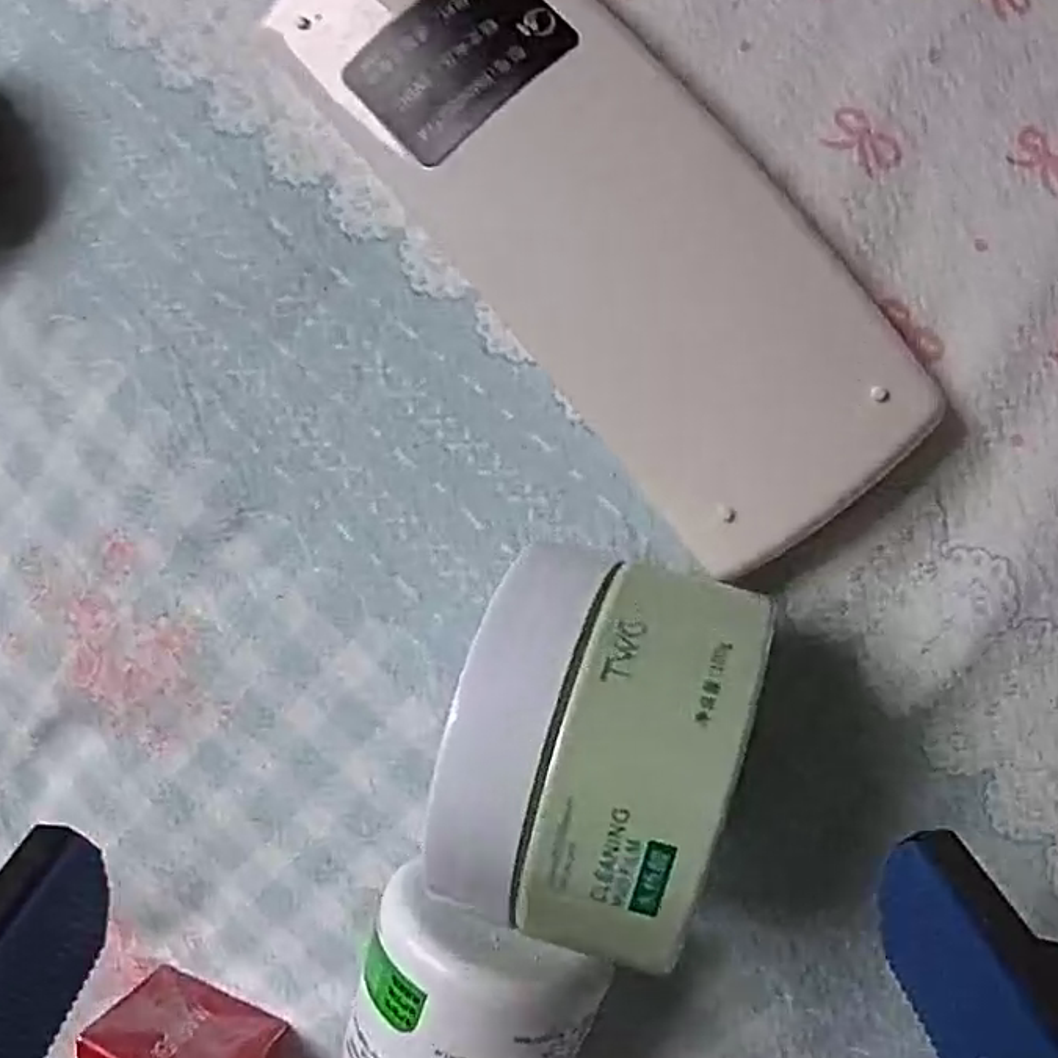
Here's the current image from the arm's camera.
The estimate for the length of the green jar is 2.5 inches.
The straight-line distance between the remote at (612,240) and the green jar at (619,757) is 3.6 inches.
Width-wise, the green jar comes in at 1.7 inches.
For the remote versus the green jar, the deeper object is the remote.
